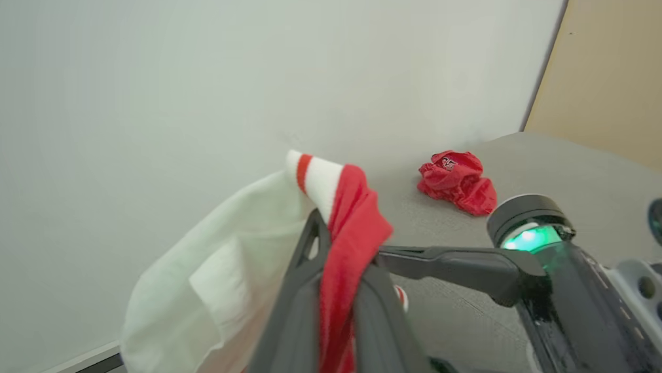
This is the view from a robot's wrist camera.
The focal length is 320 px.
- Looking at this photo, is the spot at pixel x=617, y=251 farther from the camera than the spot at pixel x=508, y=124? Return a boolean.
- false
